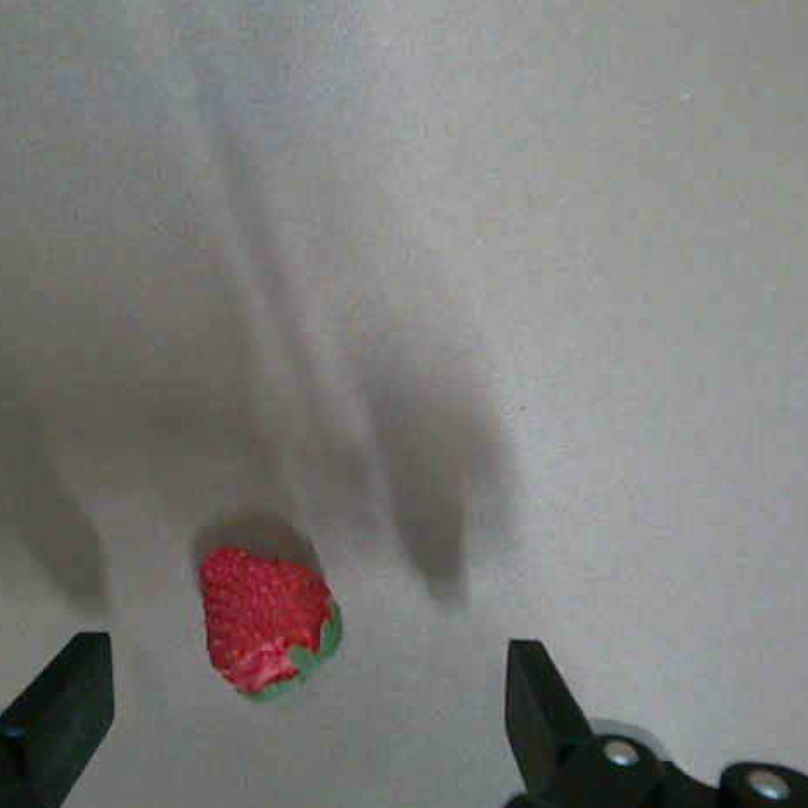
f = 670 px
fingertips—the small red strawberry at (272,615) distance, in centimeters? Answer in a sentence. The straight-line distance between the gripper tips and the small red strawberry at (272,615) is 2.8 cm.
